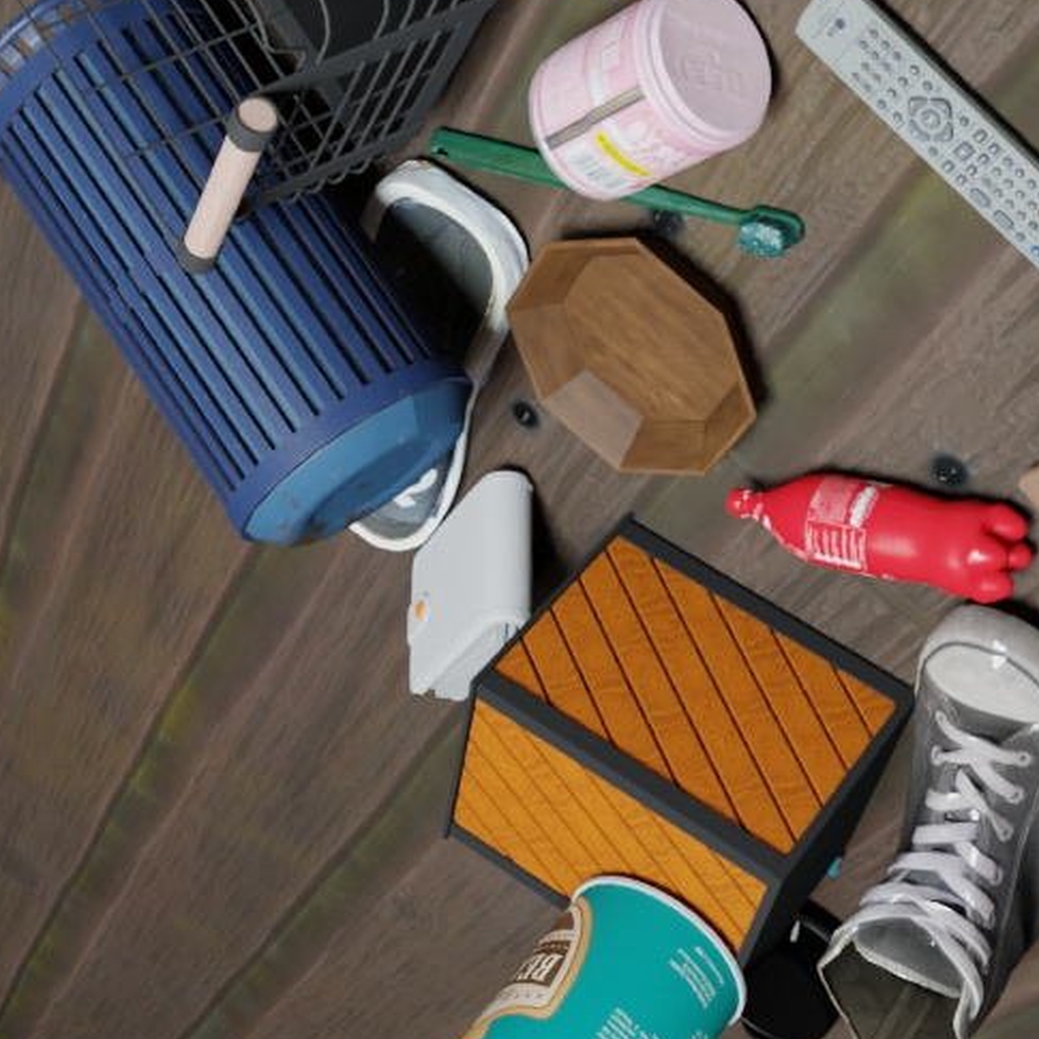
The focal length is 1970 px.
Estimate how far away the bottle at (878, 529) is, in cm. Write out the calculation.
Edge pixels: (727, 494), (1031, 563)
Actual size ≈ 13.9 cm
Size in pixels = sqrt((1031 - 727)^2 + (563 - 494)^2) = 312 px
Depth = focal length * actual size / size in pixels = 1970 * 13.9 / 312 = 87.8 cm
